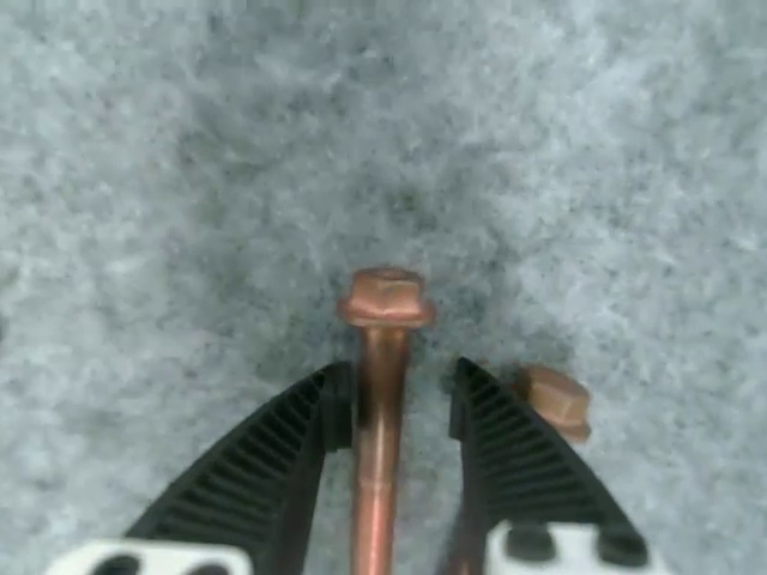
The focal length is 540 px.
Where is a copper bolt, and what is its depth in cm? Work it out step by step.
Location: (555, 394)
Opposite edges: (526, 365), (590, 429)
Apparent size = √((590 - 526)² + (429 - 365)²) = 91 px
True size ≈ 1.9 cm
Distance from the camera = focal length · true size / apparent size = 540 · 1.9 / 91 = 11.3 cm
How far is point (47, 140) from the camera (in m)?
0.117
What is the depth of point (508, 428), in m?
0.097
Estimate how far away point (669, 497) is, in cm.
13.2
